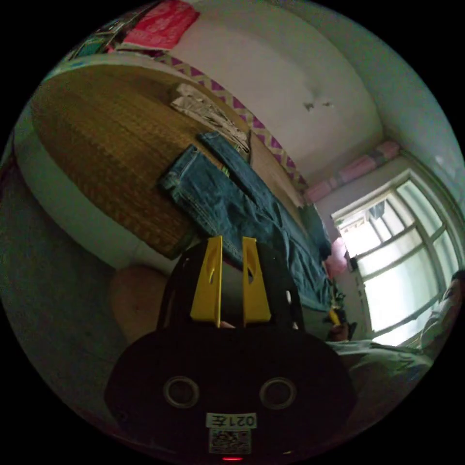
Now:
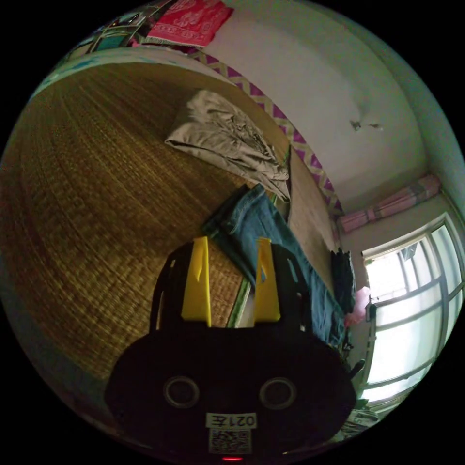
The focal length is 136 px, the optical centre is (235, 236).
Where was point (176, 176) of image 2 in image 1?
[177, 119]
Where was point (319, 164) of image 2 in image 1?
[279, 145]
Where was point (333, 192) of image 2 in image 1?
[295, 168]
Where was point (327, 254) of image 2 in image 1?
[295, 208]
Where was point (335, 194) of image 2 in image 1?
[298, 171]
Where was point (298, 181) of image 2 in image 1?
[258, 151]
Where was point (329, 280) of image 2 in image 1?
[300, 223]
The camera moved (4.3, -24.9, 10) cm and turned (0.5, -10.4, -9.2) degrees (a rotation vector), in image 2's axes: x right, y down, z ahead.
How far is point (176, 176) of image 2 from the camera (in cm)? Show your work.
Same point in image 1: (177, 119)
Lens distortion: too large to triangulate
Depth ≈ 20.5 cm
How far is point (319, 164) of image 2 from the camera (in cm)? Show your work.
Same point in image 1: (279, 145)
Lens distortion: too large to triangulate
Depth ≈ 145.1 cm
